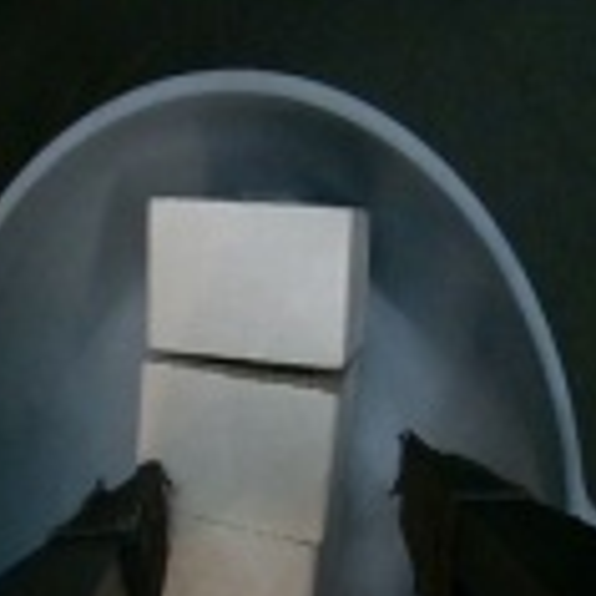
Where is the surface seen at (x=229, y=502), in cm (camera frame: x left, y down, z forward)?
(1.3, 2.8, 14.3)

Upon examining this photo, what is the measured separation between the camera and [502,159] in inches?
7.52

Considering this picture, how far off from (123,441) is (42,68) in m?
0.072

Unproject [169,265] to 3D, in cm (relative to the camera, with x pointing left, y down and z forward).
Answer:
(2.4, -0.4, 14.9)

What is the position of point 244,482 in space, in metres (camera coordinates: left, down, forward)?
(0.010, 0.025, 0.143)

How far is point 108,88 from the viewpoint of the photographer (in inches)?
7.75

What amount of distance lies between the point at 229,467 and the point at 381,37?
90mm

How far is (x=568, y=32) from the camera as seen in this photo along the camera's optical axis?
0.189 meters

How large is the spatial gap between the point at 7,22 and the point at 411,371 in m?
0.118

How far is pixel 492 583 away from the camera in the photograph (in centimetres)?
10.5

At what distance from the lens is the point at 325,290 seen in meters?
0.144

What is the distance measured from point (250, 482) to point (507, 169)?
89 mm

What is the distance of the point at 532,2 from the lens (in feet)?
0.622

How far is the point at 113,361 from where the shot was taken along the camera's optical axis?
18.9 centimetres

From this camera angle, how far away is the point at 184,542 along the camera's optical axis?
0.144 metres

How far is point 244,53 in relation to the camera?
0.194 m
